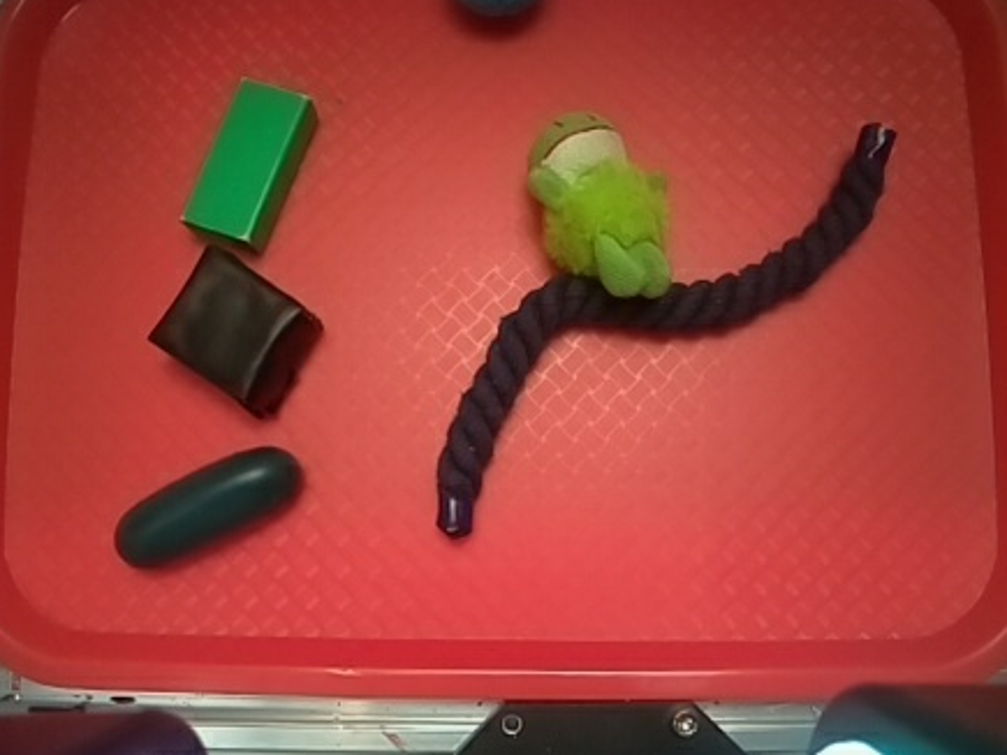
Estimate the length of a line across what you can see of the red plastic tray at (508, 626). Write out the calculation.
Physical span ≈ 25.9 cm
Edges: (503, 31), (503, 695)
Span in pixels = 695 − 31 = 664 px
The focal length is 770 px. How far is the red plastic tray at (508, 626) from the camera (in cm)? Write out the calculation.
Distance from the camera = focal length × physical span / span in pixels = 770 × 25.9 / 664 = 30.0 cm
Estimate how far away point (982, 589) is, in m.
0.282
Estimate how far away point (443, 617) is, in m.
0.285
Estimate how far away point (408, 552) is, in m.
0.287
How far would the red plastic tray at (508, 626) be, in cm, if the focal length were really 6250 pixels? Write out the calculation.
Distance from the camera = focal length × physical span / span in pixels = 6250 × 25.9 / 664 = 243.8 cm
